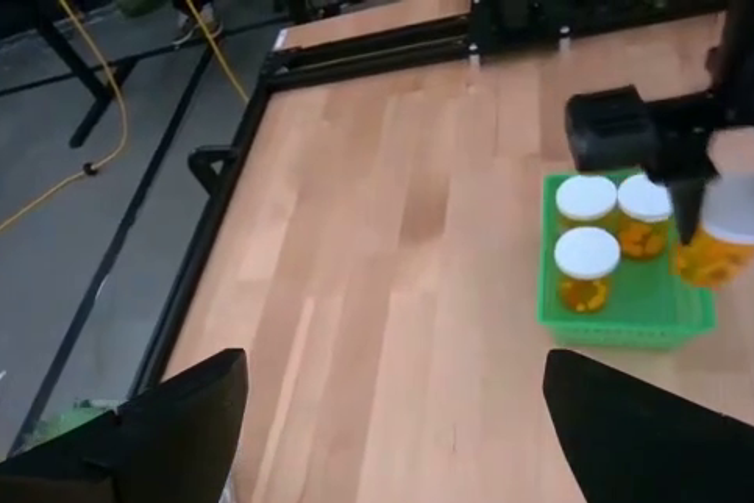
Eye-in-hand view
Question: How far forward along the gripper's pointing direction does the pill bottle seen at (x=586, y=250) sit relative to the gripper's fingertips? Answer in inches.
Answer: About 10.9 in

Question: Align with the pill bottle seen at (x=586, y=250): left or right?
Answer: Right

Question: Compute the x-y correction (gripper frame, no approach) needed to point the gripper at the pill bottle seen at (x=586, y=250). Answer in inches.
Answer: Right 7.2 in; down 2.0 in

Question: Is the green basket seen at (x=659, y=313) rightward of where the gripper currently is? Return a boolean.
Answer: True

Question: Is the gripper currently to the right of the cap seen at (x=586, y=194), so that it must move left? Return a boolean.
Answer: False

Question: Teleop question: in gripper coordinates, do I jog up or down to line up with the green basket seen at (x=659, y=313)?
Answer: Down

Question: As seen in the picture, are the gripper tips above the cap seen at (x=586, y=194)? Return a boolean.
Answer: False

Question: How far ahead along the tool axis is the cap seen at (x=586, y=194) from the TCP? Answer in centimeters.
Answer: About 31.8 cm

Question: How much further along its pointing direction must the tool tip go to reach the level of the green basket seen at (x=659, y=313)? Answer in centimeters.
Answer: About 28.1 cm

